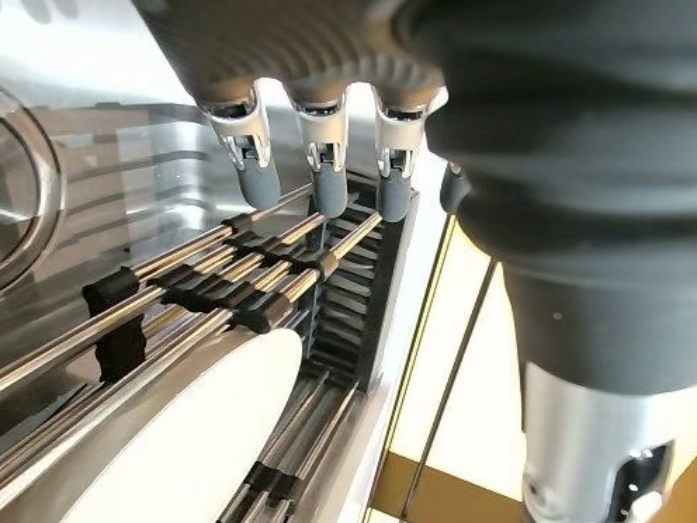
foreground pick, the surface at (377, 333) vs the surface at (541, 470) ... the surface at (541, 470)
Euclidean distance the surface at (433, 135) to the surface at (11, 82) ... 0.318 meters
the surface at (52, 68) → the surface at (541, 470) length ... 0.359 meters
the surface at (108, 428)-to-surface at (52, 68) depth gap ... 0.170 meters
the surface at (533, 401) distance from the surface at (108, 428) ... 0.124 meters
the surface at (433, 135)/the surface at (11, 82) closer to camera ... the surface at (433, 135)
